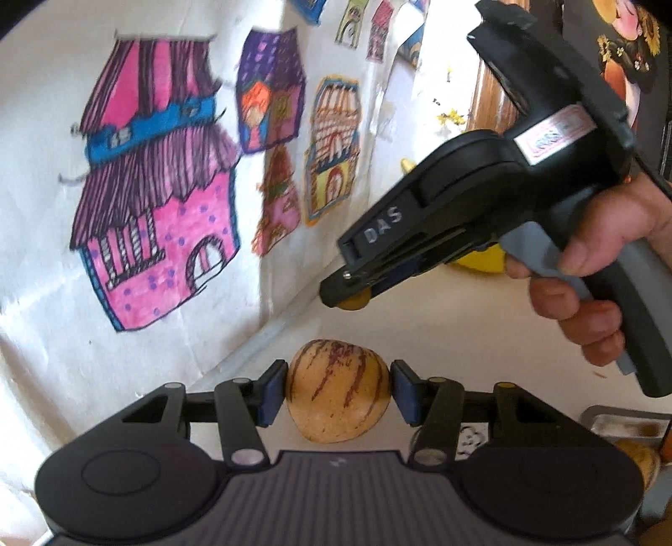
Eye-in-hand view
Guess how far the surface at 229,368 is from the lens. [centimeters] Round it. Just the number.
17
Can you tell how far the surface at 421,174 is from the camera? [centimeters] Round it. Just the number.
10
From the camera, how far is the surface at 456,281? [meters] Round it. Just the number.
0.33
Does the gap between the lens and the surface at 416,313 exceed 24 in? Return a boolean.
False
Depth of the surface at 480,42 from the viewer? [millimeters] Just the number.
87
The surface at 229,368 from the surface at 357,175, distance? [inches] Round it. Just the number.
7
